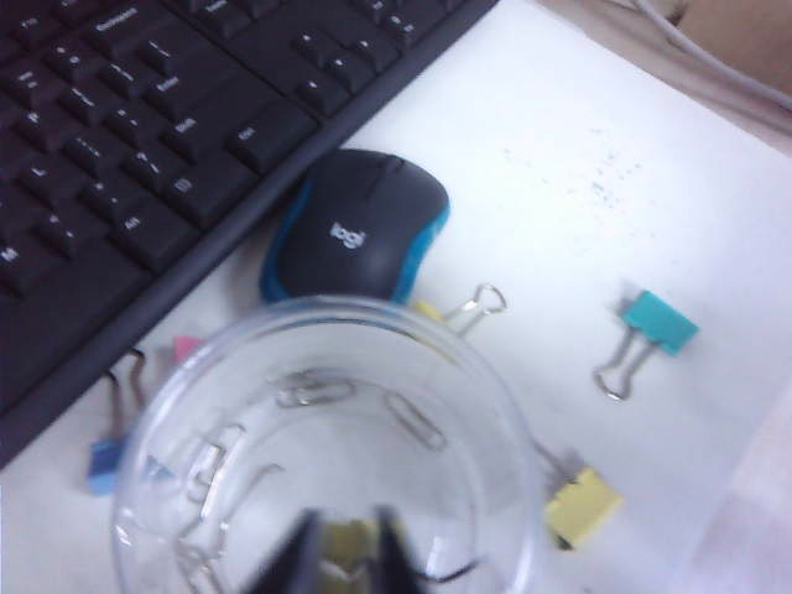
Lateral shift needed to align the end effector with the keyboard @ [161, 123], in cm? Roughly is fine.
9 cm left.
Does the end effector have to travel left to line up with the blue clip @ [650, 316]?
Nope
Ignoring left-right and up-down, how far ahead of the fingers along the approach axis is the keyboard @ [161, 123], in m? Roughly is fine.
Around 0.16 m forward.
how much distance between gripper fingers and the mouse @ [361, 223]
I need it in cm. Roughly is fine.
12 cm, roughly.
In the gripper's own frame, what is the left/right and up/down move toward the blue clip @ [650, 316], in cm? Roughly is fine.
Move the gripper 11 cm right and 4 cm down.
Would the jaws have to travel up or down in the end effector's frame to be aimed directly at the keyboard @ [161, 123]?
To aim directly at the keyboard @ [161, 123], the end effector must shift, in its own frame, up.
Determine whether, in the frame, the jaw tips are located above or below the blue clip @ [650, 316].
The jaw tips appear below the blue clip @ [650, 316] in the frame.
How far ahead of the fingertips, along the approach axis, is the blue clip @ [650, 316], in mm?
I'd say 141 mm.
